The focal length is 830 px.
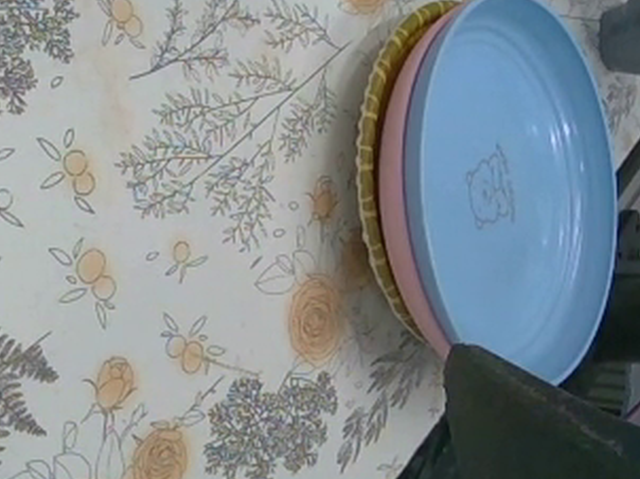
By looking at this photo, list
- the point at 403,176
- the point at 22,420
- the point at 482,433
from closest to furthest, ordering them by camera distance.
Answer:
the point at 482,433, the point at 22,420, the point at 403,176

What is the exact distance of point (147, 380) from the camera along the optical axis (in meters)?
0.307

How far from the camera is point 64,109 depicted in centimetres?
27.9

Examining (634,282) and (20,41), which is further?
(634,282)

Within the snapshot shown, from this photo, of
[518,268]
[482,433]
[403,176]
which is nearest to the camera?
[482,433]

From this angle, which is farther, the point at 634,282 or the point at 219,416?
the point at 634,282

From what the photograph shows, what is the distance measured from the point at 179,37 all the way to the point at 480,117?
0.181 meters

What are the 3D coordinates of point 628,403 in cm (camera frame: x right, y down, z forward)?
(23.3, 12.6, 66.6)

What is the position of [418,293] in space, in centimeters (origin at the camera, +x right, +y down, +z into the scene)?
(4.2, 2.4, 37.0)

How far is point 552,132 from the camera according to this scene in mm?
486

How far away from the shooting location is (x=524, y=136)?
0.471m

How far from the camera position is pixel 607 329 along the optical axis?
58.8 centimetres

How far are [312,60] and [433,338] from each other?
13.7cm

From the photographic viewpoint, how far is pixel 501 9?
0.428m

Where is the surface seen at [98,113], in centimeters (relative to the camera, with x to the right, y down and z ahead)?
(-7.9, -4.5, 29.0)

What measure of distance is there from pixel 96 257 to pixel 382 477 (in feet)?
0.684

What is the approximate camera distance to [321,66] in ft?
1.269

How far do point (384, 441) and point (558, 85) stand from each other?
0.218m

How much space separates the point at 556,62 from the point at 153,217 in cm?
26.5

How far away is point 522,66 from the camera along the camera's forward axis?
465 mm

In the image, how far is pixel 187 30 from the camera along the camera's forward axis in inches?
12.73

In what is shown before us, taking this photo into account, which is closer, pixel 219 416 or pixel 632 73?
pixel 219 416

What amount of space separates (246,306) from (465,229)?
131 mm
